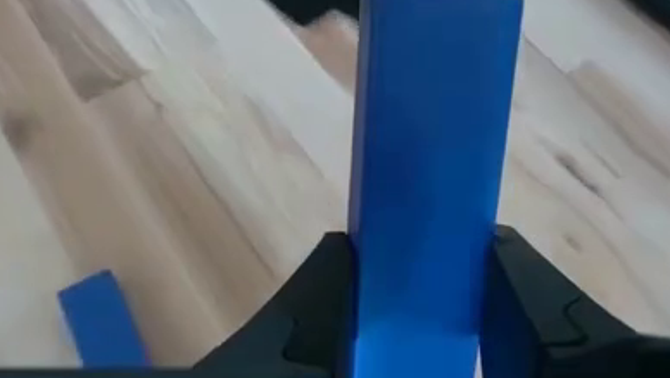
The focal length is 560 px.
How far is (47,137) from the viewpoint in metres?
0.310

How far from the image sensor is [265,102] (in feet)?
1.092

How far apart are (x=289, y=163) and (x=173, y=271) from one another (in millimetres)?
85

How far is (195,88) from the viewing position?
0.334 metres

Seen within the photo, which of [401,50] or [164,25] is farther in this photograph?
[164,25]

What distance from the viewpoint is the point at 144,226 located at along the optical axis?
290 mm

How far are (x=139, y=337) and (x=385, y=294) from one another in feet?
0.636

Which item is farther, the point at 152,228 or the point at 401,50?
the point at 152,228

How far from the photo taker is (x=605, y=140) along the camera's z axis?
33.9 cm

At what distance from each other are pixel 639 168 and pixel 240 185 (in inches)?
9.22

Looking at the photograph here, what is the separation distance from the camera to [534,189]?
1.048 feet

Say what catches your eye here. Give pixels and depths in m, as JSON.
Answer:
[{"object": "dark blue oblong block", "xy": [432, 176], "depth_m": 0.092}]

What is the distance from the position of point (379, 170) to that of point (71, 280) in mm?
232

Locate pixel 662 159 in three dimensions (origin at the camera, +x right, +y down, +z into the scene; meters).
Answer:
(0.198, -0.018, 0.336)

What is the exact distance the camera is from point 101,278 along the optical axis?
262 mm

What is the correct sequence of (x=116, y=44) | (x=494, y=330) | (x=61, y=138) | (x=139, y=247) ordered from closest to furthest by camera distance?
(x=494, y=330)
(x=139, y=247)
(x=61, y=138)
(x=116, y=44)

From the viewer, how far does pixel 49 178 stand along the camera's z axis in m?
0.299

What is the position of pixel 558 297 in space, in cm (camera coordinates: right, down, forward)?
(3.1, 1.5, 7.7)
